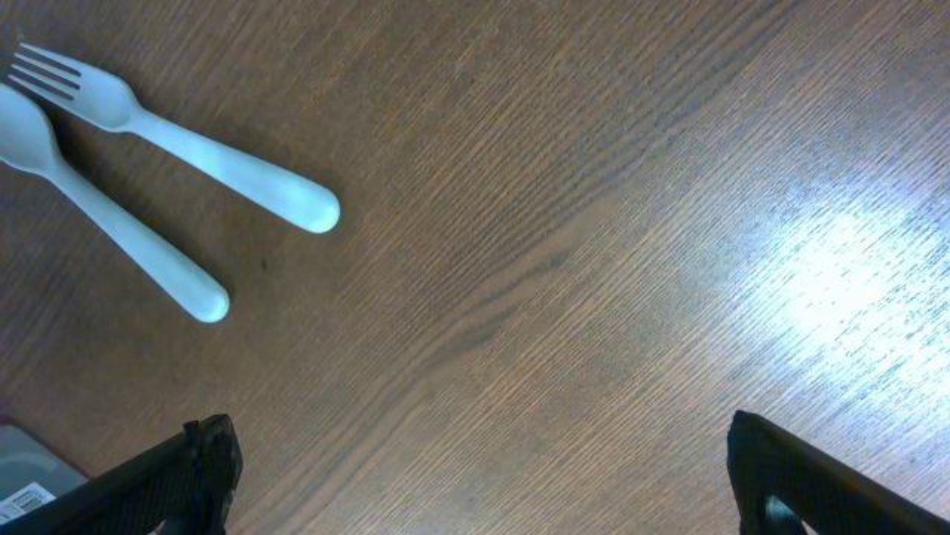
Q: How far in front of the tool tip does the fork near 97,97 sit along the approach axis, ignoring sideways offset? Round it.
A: 16 centimeters.
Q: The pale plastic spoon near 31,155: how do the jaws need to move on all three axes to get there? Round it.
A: Left by 21 centimeters, then up by 2 centimeters, then forward by 16 centimeters.
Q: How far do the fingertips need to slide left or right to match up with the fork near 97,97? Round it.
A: Left by 18 centimeters.
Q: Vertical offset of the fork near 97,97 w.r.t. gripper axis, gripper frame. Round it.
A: Up by 5 centimeters.
